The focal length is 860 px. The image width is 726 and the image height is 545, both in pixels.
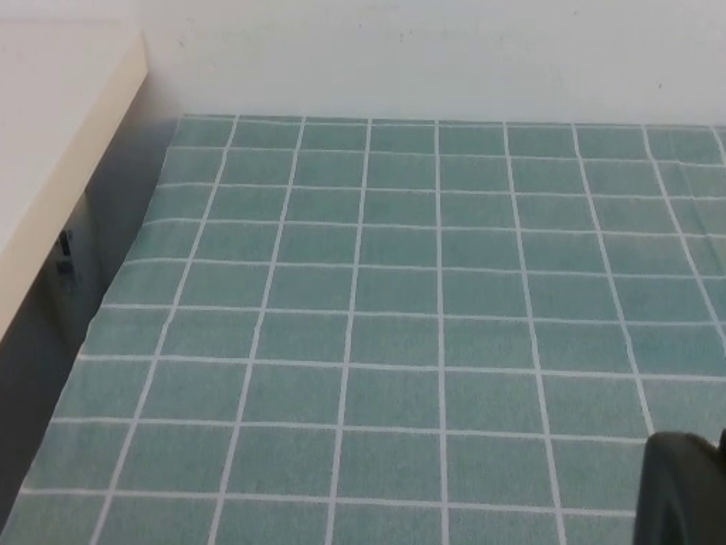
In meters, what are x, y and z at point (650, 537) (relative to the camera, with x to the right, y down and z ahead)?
(0.037, 0.034, 0.110)

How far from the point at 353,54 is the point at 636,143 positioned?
0.684ft

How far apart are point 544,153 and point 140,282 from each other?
0.939 feet

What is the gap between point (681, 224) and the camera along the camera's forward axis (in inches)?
20.86

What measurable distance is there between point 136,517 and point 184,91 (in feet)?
1.167

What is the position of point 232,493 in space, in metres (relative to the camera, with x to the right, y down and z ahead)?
(-0.056, 0.096, 0.375)

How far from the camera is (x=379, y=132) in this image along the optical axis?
61.7 centimetres

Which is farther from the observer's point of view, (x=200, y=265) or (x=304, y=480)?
(x=200, y=265)

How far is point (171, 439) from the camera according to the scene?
398mm

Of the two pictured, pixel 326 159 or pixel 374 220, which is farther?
pixel 326 159

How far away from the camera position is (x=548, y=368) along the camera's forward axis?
1.421 ft

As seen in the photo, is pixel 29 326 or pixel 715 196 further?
pixel 29 326

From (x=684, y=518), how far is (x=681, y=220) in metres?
0.474

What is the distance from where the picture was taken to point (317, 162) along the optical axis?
0.587 meters

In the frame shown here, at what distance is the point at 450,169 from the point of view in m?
0.579

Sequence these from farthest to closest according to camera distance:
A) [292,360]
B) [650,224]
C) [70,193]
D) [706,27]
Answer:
[706,27]
[650,224]
[70,193]
[292,360]

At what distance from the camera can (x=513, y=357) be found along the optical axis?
43.9 cm

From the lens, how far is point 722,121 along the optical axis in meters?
0.625

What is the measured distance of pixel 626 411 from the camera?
0.410 meters

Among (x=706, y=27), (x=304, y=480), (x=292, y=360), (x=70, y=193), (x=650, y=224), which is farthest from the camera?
(x=706, y=27)

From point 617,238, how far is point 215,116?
301mm

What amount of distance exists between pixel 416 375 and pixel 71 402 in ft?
0.546

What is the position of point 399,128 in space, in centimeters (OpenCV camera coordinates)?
(2.7, -10.5, 62.3)
